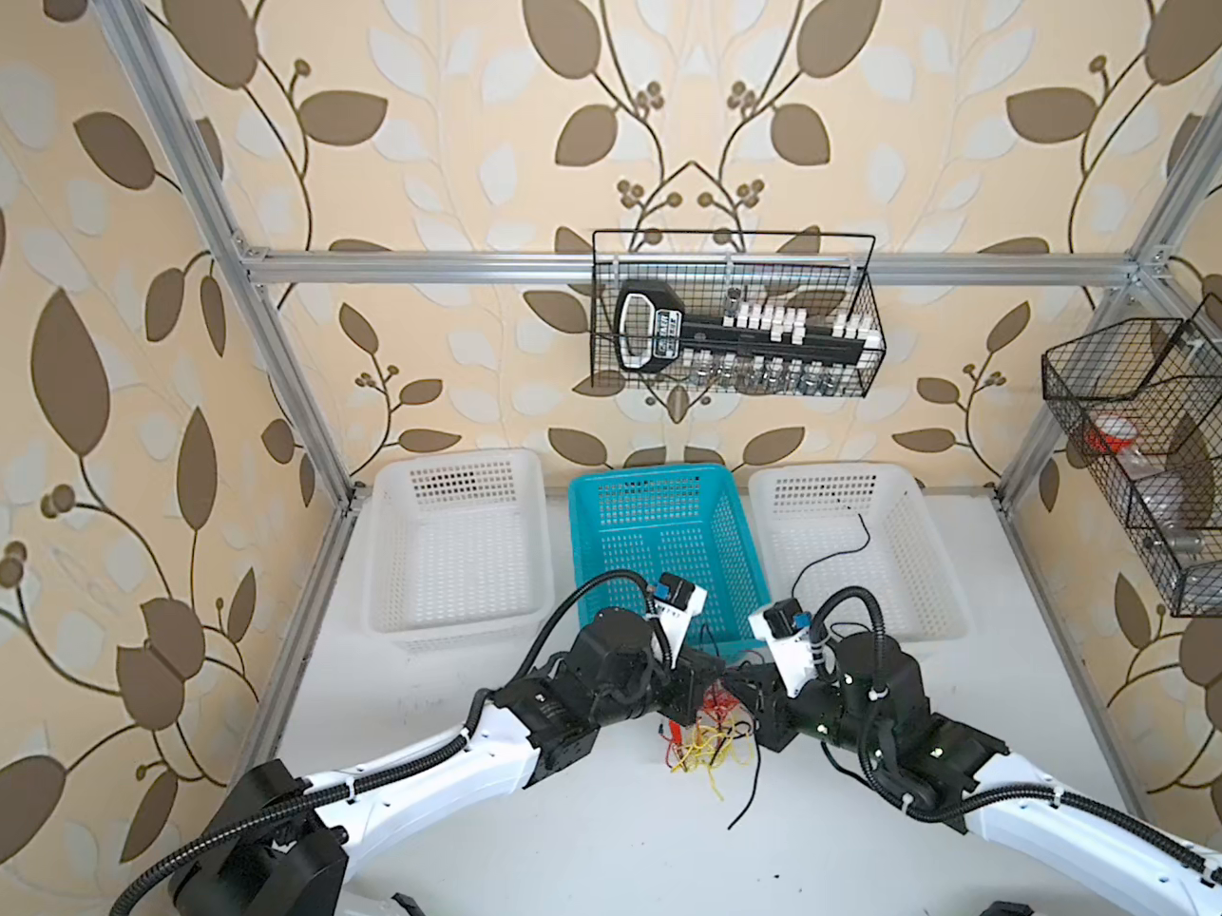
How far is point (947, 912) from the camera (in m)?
0.805
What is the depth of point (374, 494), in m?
1.094
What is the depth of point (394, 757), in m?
0.504
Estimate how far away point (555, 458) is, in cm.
120.0
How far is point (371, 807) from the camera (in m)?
0.465
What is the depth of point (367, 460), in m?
1.223
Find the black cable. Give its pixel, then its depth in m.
(858, 549), 1.123 m
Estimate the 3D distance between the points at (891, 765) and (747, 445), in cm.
69.4
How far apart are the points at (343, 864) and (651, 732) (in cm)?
47.6
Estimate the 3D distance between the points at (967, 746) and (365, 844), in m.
0.478
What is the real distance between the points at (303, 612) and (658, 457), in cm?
63.6
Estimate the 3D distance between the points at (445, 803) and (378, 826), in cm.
6.7
